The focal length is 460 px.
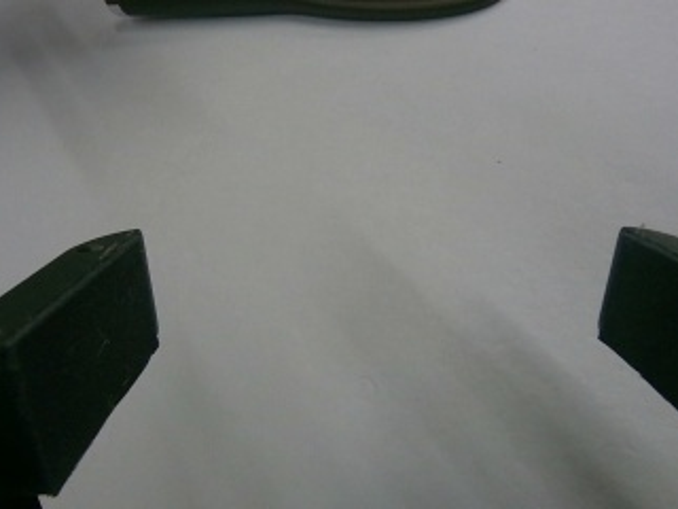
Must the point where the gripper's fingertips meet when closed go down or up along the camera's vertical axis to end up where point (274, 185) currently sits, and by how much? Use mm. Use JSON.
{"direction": "up", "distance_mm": 34}

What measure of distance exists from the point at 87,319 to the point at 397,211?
114 millimetres

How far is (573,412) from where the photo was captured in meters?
0.119

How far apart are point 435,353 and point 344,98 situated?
11.6 centimetres

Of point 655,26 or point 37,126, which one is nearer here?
point 655,26

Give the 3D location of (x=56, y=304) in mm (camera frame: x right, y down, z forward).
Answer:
(-38, 7, 62)

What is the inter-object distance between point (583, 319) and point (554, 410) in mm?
28

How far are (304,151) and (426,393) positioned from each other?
107 mm

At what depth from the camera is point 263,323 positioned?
0.156 meters

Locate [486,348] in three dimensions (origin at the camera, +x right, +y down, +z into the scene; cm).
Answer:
(4.3, 2.7, 13.3)

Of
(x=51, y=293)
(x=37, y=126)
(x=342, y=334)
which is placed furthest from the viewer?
(x=37, y=126)

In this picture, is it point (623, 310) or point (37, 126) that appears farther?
point (37, 126)

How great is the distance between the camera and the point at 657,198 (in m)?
0.141

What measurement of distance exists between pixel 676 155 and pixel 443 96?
0.272 feet

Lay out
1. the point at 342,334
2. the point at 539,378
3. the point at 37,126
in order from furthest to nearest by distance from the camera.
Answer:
the point at 37,126 > the point at 342,334 > the point at 539,378

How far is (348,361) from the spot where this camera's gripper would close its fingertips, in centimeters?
4.0

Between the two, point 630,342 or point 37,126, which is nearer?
point 630,342

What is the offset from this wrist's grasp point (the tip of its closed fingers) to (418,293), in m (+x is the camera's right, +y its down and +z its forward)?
(0.015, 0.006, 0.034)

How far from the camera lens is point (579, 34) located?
181mm

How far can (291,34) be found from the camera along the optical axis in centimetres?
22.7

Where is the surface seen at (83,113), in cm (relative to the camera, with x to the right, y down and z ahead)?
(-13.3, -7.3, 24.0)

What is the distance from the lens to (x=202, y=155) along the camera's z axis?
20.2 centimetres

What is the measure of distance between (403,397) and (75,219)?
0.163 m

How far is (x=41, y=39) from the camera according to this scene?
0.291 m

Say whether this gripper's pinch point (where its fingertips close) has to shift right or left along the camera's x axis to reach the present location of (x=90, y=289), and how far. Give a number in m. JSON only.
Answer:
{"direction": "left", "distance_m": 0.047}

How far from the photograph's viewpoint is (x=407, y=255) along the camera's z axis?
0.154 metres

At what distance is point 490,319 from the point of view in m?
0.137
